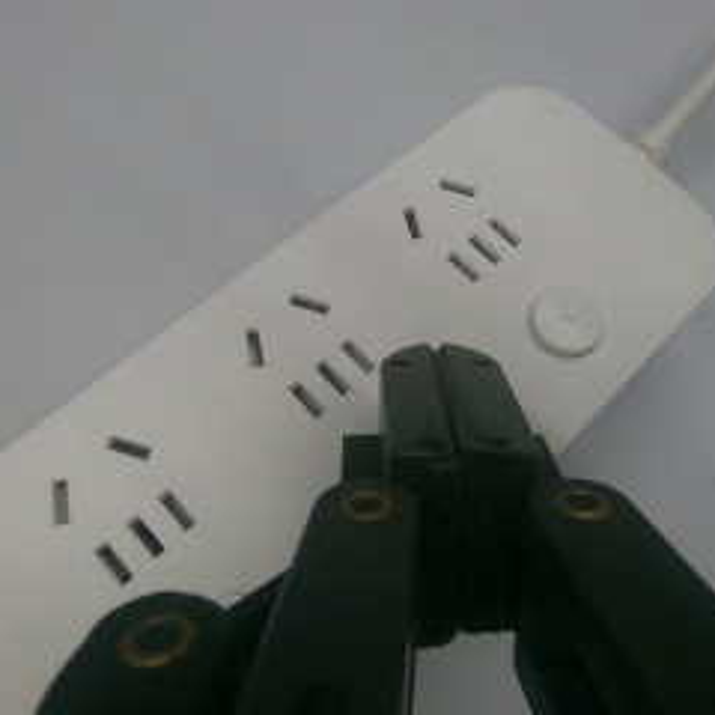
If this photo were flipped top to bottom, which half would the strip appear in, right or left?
left

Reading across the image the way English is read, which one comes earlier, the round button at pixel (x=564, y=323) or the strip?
the strip

